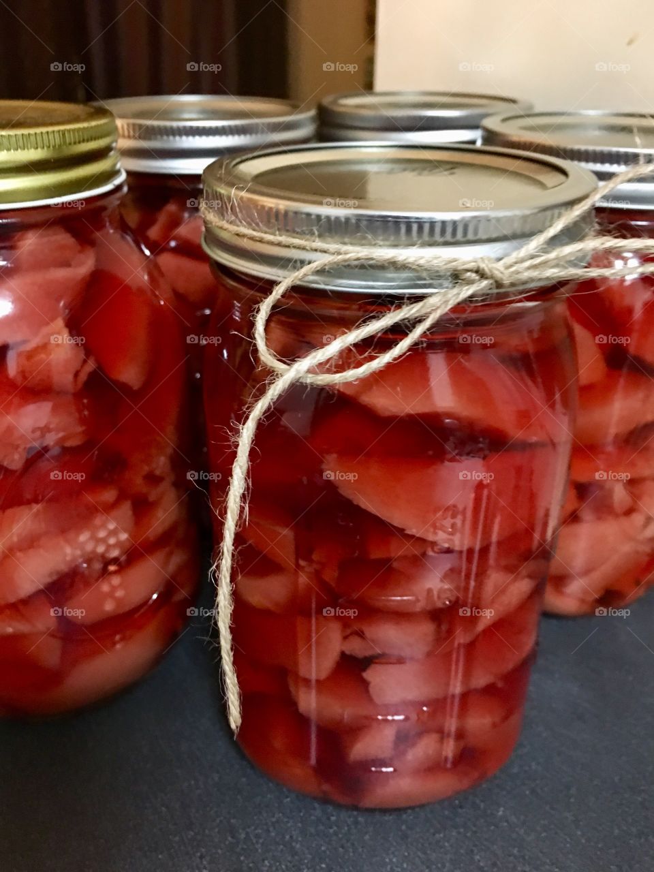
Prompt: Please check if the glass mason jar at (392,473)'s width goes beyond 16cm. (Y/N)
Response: N

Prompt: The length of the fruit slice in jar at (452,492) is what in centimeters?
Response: approx. 5.0cm

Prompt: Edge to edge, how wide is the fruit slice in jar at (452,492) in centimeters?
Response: approx. 2.0cm

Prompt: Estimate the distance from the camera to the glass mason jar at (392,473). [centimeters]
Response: approx. 27.8cm

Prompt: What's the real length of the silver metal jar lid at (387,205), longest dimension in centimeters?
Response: approx. 8.6cm

